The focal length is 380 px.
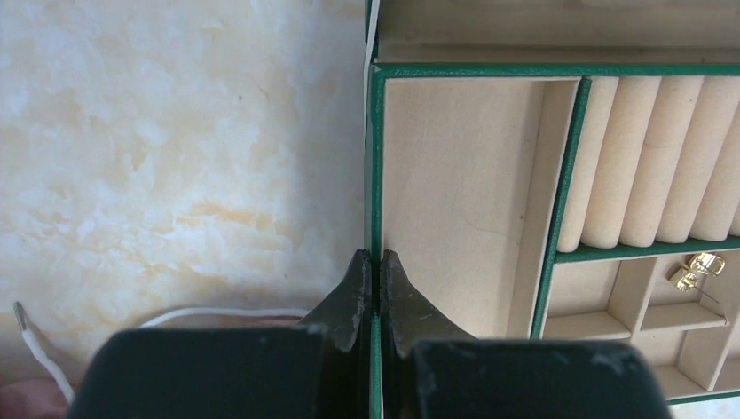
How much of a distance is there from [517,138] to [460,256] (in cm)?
5.1

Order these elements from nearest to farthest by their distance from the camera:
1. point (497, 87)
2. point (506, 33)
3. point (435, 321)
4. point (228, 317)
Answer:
point (435, 321) → point (497, 87) → point (506, 33) → point (228, 317)

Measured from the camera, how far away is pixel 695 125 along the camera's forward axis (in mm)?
143

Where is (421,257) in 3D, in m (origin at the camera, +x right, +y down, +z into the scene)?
(0.021, 0.020, 0.155)

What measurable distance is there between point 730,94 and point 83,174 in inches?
13.09

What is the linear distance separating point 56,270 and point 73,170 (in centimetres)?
7.2

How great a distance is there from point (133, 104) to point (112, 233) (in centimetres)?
8.7

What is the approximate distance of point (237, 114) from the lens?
23.6cm

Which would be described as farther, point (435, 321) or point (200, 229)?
point (200, 229)

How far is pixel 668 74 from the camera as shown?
0.13 m

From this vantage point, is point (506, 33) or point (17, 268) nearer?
point (506, 33)

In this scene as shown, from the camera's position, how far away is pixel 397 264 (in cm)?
12.5

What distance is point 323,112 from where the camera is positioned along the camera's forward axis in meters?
0.24

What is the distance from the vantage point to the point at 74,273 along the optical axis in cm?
26.2

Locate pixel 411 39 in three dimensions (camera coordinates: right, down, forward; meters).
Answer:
(0.017, -0.071, 0.159)

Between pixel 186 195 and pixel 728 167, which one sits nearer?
pixel 728 167

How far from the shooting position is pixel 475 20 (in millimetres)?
158

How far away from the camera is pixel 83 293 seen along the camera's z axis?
26.5 centimetres

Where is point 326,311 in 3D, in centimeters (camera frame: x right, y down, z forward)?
(-1.0, 2.3, 8.8)

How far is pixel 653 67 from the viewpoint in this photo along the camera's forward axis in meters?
0.13

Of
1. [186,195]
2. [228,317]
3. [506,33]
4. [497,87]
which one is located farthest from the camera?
[228,317]

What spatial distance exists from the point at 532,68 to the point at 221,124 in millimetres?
184

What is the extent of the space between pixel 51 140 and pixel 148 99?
6.8 cm
